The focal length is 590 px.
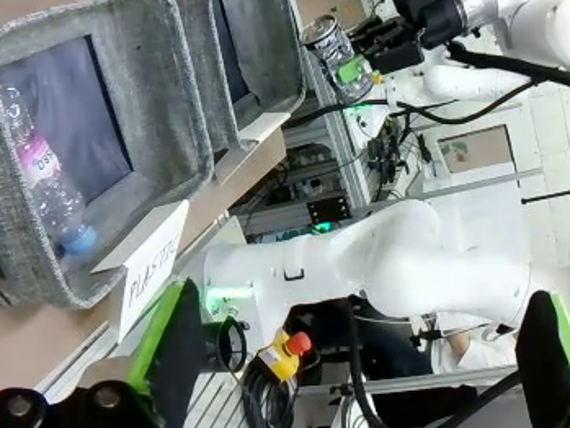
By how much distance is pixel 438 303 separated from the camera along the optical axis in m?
0.841

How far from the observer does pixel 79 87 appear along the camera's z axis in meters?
0.587

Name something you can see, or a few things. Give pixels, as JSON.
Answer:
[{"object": "can", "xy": [332, 56]}]

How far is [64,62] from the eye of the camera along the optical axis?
1.874 feet

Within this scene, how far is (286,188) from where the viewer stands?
2482mm

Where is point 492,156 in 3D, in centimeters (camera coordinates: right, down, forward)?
(98.3, -26.6, 268.4)

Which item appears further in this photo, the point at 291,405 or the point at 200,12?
the point at 291,405

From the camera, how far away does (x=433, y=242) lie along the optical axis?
89.2 cm

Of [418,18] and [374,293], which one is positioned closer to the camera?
[418,18]

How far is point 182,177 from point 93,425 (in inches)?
22.25

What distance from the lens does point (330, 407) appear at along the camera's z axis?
135.6 cm

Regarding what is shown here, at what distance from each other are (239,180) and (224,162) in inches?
3.71

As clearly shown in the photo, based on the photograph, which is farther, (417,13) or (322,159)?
(322,159)

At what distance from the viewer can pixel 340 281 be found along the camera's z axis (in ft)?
3.042

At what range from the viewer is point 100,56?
609 millimetres

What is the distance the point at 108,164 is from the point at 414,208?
0.506 meters

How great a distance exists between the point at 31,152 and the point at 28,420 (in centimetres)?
40.0

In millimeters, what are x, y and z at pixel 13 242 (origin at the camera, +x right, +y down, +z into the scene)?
(-202, 24, 411)
